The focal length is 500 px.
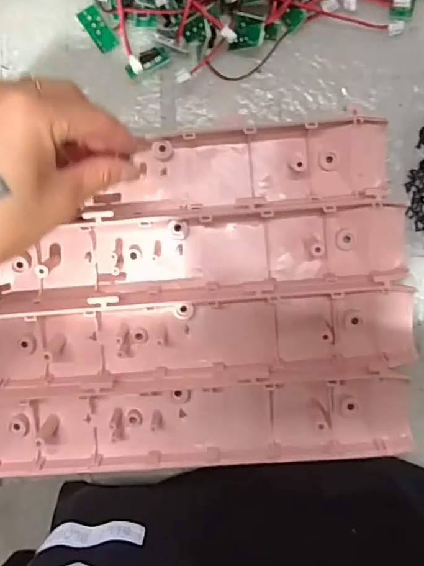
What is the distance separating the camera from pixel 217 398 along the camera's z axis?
32.1cm

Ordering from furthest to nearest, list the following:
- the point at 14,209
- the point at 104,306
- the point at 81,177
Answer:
the point at 104,306 → the point at 81,177 → the point at 14,209

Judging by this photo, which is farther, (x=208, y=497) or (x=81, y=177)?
(x=208, y=497)

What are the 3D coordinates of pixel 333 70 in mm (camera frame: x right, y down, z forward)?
(79, -138, 314)

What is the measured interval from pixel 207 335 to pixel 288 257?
0.072m

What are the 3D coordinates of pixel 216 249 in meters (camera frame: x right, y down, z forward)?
(0.003, -0.022, 0.317)

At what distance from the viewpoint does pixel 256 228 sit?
31.7cm

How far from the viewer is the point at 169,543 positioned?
0.317 m

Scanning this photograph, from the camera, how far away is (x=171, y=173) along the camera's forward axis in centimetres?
31.9

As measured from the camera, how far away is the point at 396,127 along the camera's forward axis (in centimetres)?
31.5

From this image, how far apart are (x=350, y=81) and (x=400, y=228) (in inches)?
3.97

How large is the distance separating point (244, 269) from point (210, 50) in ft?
0.472

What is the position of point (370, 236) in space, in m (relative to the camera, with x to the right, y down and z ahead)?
(0.099, -0.030, 0.312)

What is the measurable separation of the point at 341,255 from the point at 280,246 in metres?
0.039

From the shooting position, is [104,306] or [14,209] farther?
[104,306]

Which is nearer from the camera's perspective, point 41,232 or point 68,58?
point 41,232

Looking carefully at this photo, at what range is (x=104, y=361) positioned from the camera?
0.322 meters

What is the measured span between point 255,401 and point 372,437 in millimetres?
74

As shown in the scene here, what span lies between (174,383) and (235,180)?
0.134m

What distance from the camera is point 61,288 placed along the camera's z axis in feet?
1.051

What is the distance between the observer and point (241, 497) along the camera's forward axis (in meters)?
0.329

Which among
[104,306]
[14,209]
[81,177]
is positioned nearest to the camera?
[14,209]

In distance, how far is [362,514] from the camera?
0.314m
